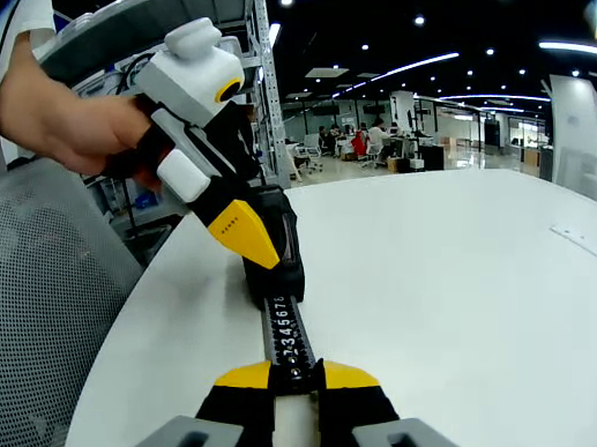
relative depth the tape measure at (288, 255) wrt the blade at (285, 329) - 3.7 cm
sensor-to-surface at (385, 139) distance - 436.2 cm
the surface at (314, 437) distance to camera - 8.1 cm
which nearer the surface at (342, 185) or the surface at (225, 221) - the surface at (225, 221)
the surface at (295, 424)/the surface at (250, 236) closer to camera - the surface at (295, 424)
the surface at (306, 291) z-depth - 19.6 cm
the blade at (285, 329) to the tape measure at (288, 255) straight line - 5.5 cm
